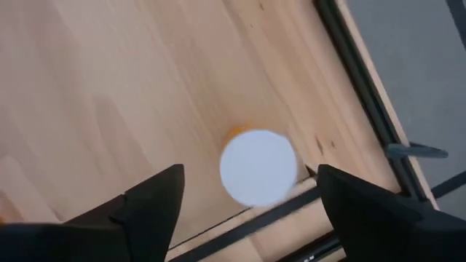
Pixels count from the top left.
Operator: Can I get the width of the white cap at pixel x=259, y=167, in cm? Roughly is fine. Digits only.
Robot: 5
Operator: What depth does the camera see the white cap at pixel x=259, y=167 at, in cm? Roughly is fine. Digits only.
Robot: 14
